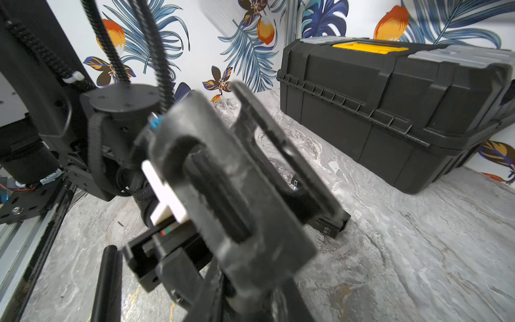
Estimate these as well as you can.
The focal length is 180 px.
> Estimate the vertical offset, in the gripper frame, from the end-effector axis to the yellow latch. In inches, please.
Nudge it 4.3 inches up.
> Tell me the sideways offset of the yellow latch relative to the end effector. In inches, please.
Something like 9.0 inches to the right.
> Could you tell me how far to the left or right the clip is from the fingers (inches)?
That's 4.4 inches to the right.
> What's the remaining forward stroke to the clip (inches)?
4.8 inches.
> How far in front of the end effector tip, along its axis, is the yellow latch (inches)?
Close to 13.1 inches.
